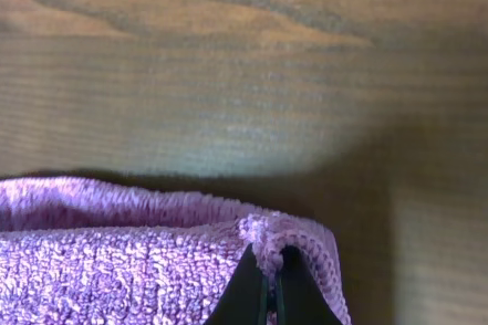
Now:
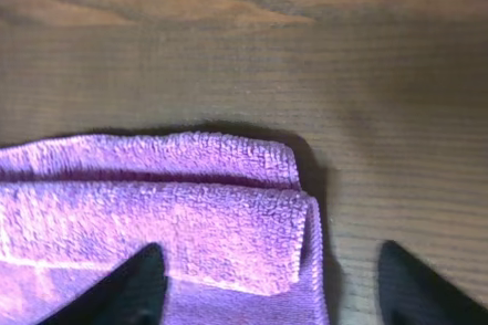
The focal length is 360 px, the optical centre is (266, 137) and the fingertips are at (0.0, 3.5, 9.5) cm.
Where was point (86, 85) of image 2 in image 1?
[71, 112]
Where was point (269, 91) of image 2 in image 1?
[302, 139]
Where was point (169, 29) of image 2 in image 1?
[172, 45]
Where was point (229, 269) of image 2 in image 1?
out of view
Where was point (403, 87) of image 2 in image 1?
out of view
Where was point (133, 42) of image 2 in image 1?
[127, 60]
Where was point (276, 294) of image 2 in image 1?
out of view
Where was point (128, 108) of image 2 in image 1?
[120, 146]
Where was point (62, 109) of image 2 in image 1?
[42, 140]
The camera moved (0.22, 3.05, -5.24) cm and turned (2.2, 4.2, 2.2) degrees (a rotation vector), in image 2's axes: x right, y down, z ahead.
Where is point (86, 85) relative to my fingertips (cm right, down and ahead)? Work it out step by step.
In image 1: (71, 112)
Lens distortion: small
Without the rotation = (71, 112) rotated by (-2.2, -4.2, -2.2) degrees = (35, 133)
Parallax in x = 35 - 86 = -51 px
Pixels from centre = 35 - 266 = -231 px
Depth = (focal length × move right - pixels from centre × move ahead) / parallax = (360 × 0.22 - (-231) × (-5.24)) / (-51) = (79.2 - 1210.44) / (-51) = -1131.24 / (-51) = 22.2 cm
Right of the camera = (x - centre x) × depth / focal length = (86 - 266) × 22.2 / 360 = -11.1 cm
Down from the camera = (y - centre y) × depth / focal length = (85 - 137) × 22.2 / 360 = -3.2 cm
Offset = (right, down, depth) - fingertips = (-11.1, -3.2, 22.2) - (0.0, 3.5, 9.5) = (-11.1, -6.7, 12.7) cm
Would the fingertips close on that exact spot? no
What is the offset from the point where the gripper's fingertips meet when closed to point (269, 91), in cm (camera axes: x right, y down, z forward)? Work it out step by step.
In image 1: (302, 139)
Lens distortion: small
Without the rotation = (302, 139) rotated by (-2.2, -4.2, -2.2) degrees = (276, 152)
Parallax in y = 152 - 91 = 61 px
Pixels from centre = 152 - 137 = 15 px
Depth = (focal length × move down - pixels from centre × move ahead) / parallax = (360 × 3.05 - 15 × (-5.24)) / 61 = (1098 - (-78.6)) / 61 = 1176.6 / 61 = 19.3 cm
Right of the camera = (x - centre x) × depth / focal length = (269 - 266) × 19.3 / 360 = 0.2 cm
Down from the camera = (y - centre y) × depth / focal length = (91 - 137) × 19.3 / 360 = -2.5 cm
Offset = (right, down, depth) - fingertips = (0.2, -2.5, 19.3) - (0.0, 3.5, 9.5) = (0.2, -6.0, 9.8) cm
Would the fingertips close on that exact spot? no
